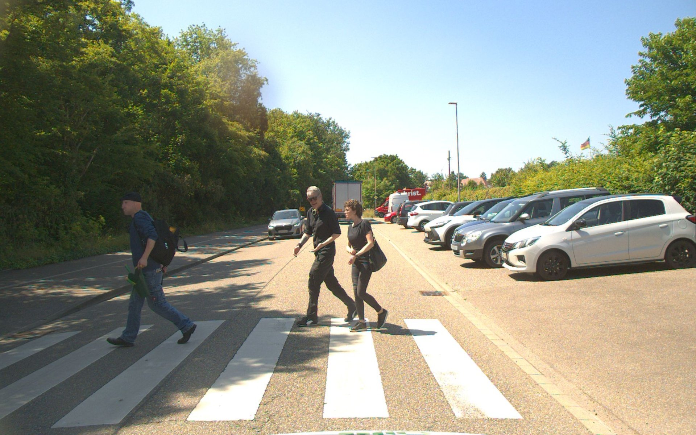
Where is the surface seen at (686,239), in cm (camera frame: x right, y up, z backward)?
(644, -48, -1131)

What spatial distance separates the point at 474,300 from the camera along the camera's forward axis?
32.8 feet

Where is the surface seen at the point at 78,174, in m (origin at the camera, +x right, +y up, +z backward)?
(-12.05, 1.65, -25.59)

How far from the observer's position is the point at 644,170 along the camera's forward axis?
17032mm

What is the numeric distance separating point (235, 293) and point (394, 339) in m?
4.84

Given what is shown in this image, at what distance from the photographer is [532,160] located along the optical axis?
30.8 metres

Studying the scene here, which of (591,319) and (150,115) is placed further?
(150,115)

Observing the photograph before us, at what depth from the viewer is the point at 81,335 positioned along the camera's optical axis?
7982 millimetres

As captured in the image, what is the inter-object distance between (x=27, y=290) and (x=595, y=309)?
10864 mm

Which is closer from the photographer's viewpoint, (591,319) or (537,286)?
(591,319)

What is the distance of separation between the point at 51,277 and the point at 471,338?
11583 millimetres

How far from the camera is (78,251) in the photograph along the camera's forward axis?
20036 mm

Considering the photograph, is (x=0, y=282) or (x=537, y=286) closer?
(x=537, y=286)

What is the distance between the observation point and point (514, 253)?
1180cm

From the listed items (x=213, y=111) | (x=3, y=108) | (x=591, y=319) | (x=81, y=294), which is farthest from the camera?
(x=213, y=111)

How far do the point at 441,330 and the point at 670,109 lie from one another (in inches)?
1025

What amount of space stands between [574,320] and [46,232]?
59.0 ft

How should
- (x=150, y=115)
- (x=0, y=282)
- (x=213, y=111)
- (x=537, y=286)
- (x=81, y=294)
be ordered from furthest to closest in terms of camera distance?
(x=213, y=111) → (x=150, y=115) → (x=0, y=282) → (x=81, y=294) → (x=537, y=286)

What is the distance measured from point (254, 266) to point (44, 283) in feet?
16.9

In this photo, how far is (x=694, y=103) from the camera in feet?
92.3

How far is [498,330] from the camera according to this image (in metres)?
7.58

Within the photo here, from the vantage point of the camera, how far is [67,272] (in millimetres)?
15417

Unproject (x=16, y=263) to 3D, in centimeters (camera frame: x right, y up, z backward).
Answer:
(-945, -132, -1641)
